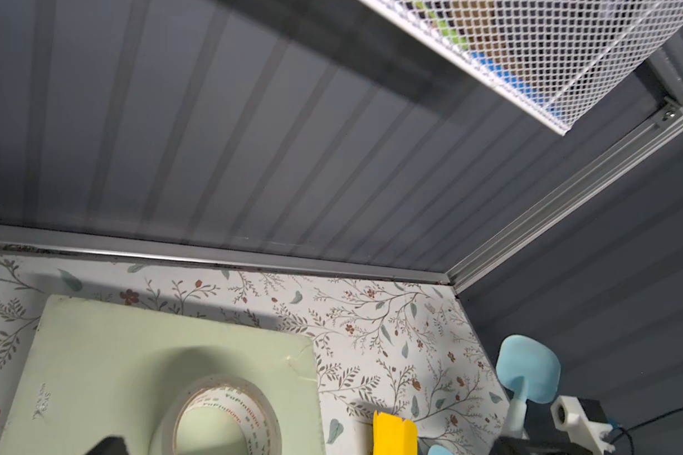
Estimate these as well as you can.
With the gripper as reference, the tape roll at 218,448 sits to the left.
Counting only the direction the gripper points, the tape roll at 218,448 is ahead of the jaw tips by 15.6 cm.
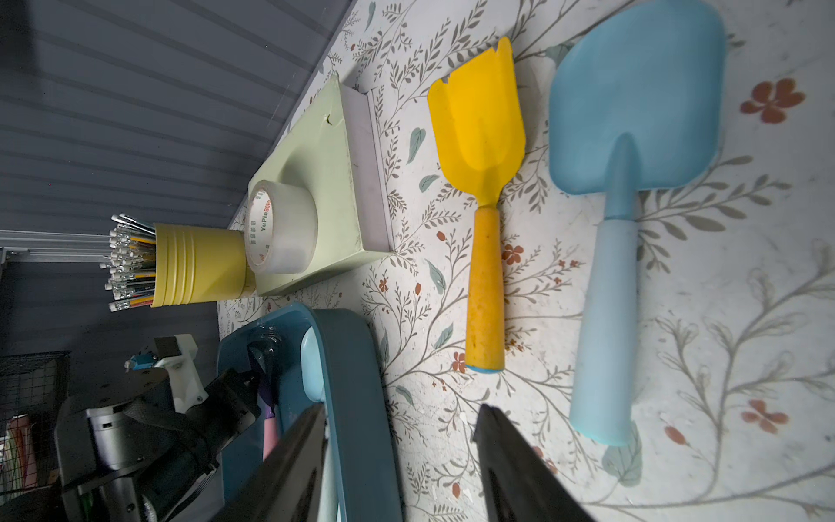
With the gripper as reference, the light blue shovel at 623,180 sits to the right.
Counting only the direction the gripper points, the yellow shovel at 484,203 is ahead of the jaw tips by 14.1 cm.
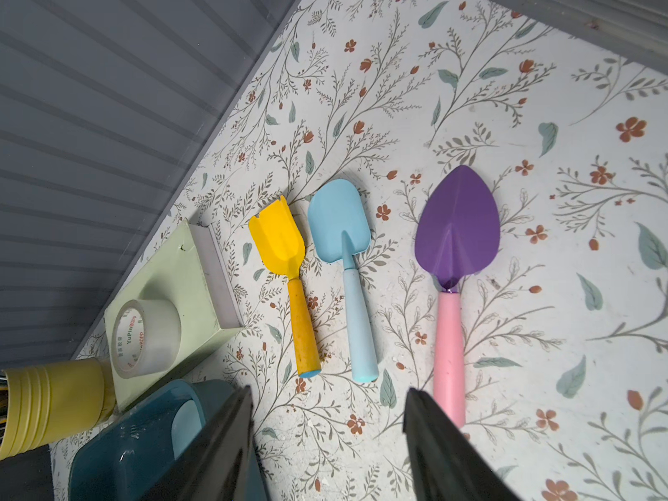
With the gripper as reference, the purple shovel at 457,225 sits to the right.
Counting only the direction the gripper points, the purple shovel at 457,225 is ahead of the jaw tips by 16.3 cm.
